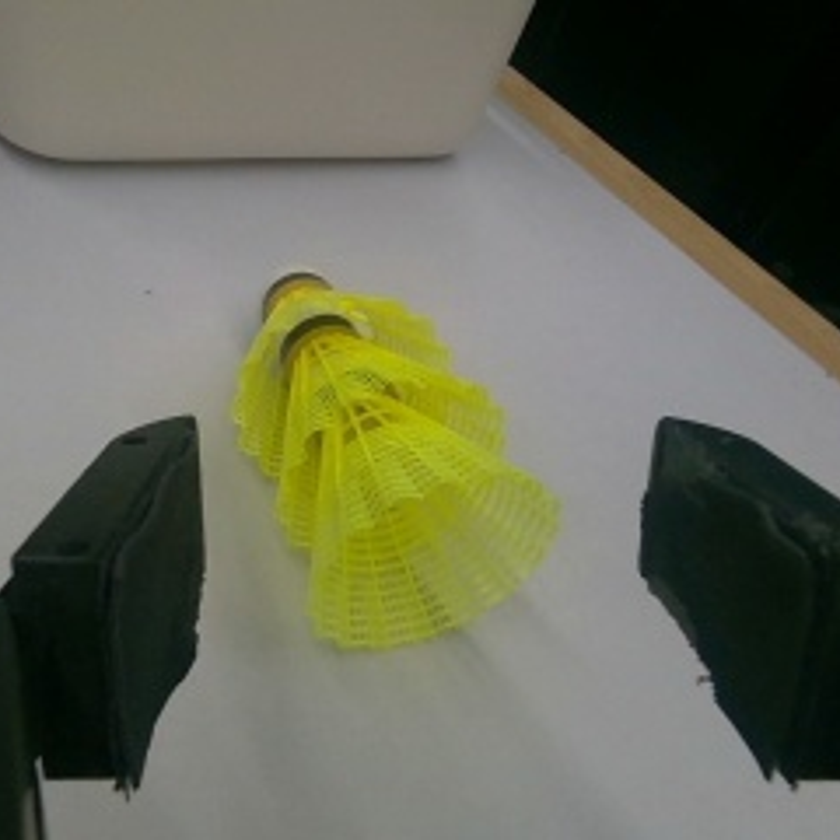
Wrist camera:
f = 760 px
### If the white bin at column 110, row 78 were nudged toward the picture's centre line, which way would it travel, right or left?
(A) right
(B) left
A

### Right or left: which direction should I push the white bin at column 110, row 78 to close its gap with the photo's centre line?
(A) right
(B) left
A

